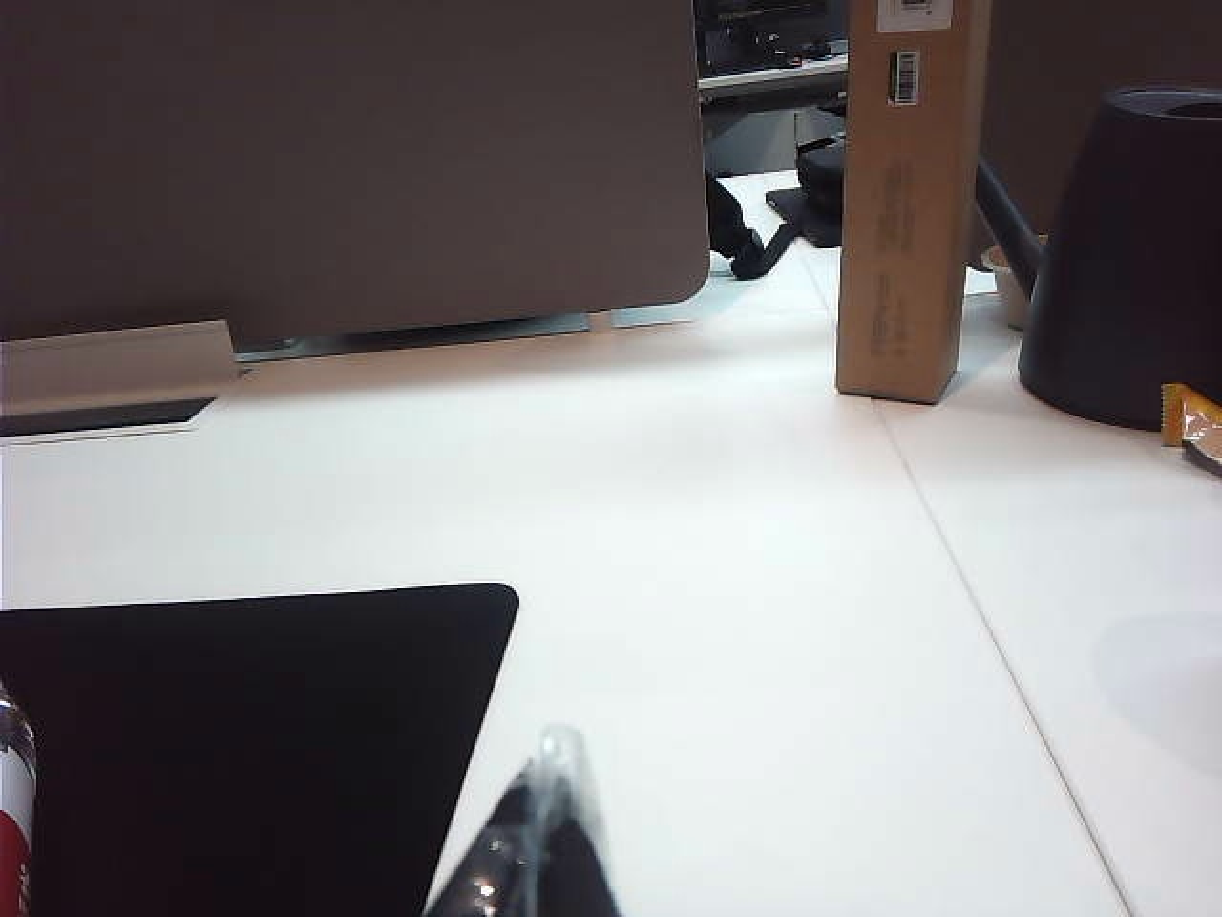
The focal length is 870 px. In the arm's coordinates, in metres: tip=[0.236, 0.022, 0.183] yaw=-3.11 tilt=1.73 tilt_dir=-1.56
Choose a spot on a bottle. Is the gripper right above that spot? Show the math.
Bottle: pixel (12, 801)
Going straight down, the gripper lands: below the picture
Gap right in the picture ≈ -0.220 m
Gap up in the picture ≈ 0.151 m
Picture right, in the arm's axes = (cos(yaw), sin(yaw)) = (cos(-3.11), sin(-3.11)) = (-1.000, -0.032)
Picture up, in the arm's axes = (-sin(yaw), cos(yaw)) = (0.032, -1.000)
Move = gap right × picture right + gap up × picture up = -0.220 × (-1.000, -0.032) + 0.151 × (0.032, -1.000) = (0.225, -0.144) m
New position = tip + move = (0.236, 0.022) + (0.225, -0.144) = (0.461, -0.122) m
Distance to move = √(0.225² + (-0.144)²) = 0.267 m
Lined up (within 0.02 m)? 0.267 ≥ 0.02, so no
